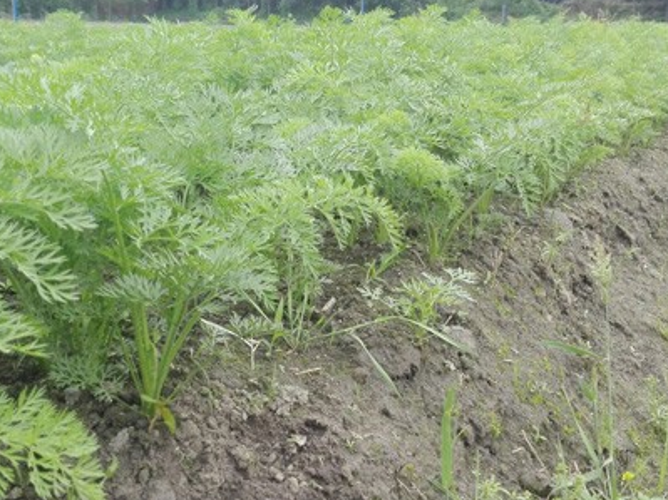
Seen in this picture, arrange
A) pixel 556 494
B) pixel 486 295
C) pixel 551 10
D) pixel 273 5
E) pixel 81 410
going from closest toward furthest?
1. pixel 81 410
2. pixel 556 494
3. pixel 486 295
4. pixel 551 10
5. pixel 273 5

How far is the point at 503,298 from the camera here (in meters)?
3.50

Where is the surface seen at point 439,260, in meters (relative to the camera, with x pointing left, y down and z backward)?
(-0.41, 0.04, -3.44)

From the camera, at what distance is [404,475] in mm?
2437

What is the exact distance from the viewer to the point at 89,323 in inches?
80.6

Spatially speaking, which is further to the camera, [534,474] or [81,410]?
[534,474]

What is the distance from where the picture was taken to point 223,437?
2243 millimetres

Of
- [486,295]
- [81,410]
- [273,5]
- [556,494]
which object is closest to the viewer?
[81,410]

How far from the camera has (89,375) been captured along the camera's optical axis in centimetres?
204

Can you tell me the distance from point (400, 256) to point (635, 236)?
2039 mm

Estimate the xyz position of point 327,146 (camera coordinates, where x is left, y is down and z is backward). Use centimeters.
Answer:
(2, -34, -280)

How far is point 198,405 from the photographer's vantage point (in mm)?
2286

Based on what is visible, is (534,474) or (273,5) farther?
(273,5)

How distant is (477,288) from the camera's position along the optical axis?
3.43 m

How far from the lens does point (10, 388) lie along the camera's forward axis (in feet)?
6.84

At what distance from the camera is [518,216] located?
13.8 ft

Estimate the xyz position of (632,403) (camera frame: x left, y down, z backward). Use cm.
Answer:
(-114, 59, -340)

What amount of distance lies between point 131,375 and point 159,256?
0.48 m

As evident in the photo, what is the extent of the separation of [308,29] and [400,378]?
10.4 feet

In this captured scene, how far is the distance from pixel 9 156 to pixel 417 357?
1616 millimetres

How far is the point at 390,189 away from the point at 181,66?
109 cm

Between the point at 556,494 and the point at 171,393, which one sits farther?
the point at 556,494

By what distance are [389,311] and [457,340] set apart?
26 centimetres
